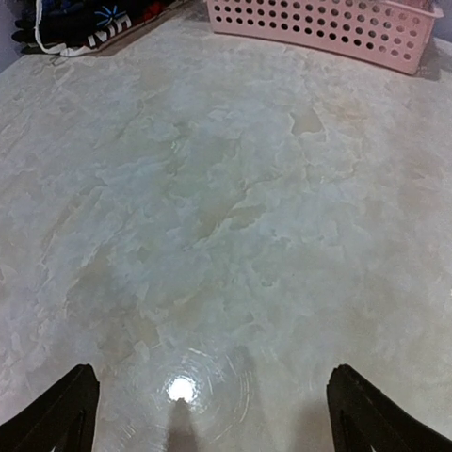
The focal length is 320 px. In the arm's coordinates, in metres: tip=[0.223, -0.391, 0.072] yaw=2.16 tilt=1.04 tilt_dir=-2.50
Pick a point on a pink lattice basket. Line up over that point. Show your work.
Pink lattice basket: pixel (386, 33)
Where the gripper would land: (224, 399)
Error right in the image ~ 0.185 m
Error up in the image ~ 0.312 m
Image right, in the arm's axes = (cos(yaw), sin(yaw)) = (cos(2.16), sin(2.16)) = (-0.556, 0.831)
Image up, in the arm's axes = (-sin(yaw), cos(yaw)) = (-0.831, -0.556)
Move = error right * image right + error up * image up = 0.185 * (-0.556, 0.831) + 0.312 * (-0.831, -0.556) = (-0.362, -0.020) m
Target = tip + move = (0.223, -0.391) + (-0.362, -0.020) = (-0.139, -0.411) m
Length of the move = sqrt((-0.362)**2 + (-0.020)**2) = 0.363 m
Already lined up (within 0.02 m)? 0.363 >= 0.02, so no
